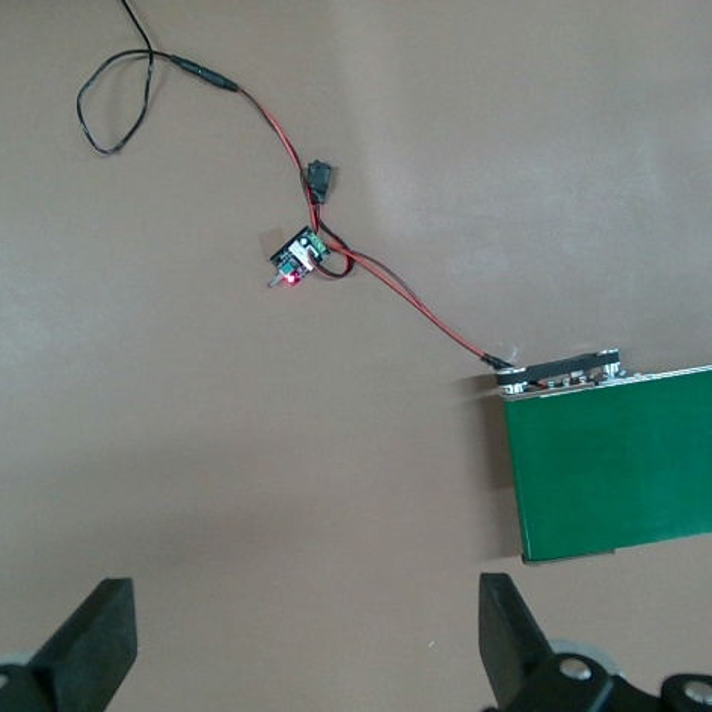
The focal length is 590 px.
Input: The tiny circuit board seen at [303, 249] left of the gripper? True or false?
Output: true
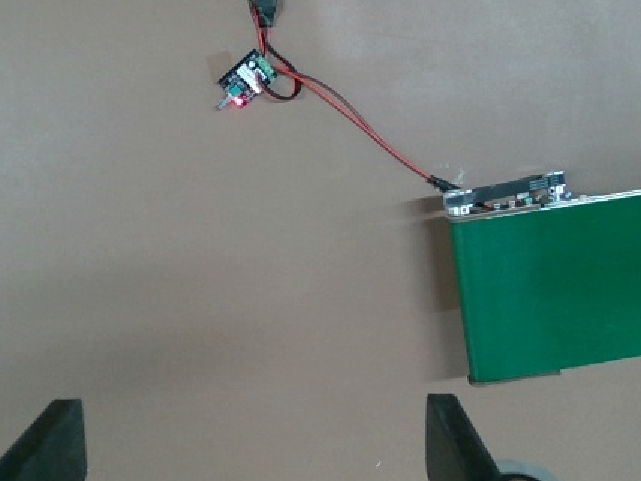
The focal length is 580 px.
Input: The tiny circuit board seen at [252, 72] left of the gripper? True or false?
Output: true
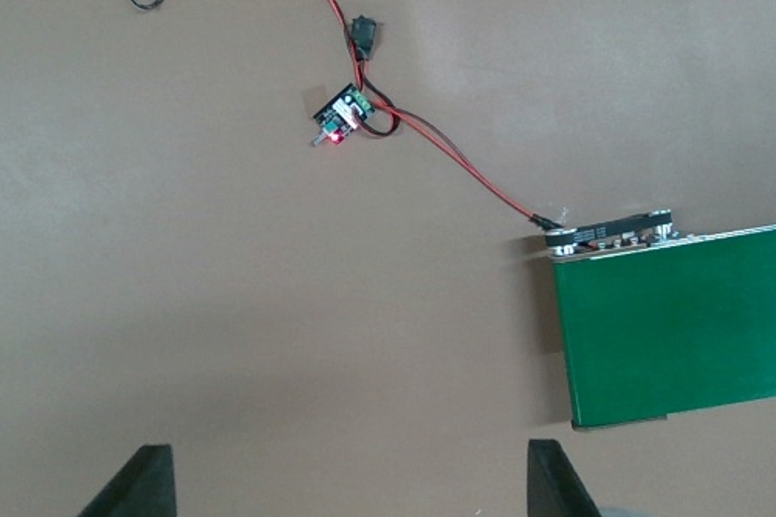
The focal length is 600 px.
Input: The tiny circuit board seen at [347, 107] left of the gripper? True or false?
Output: true
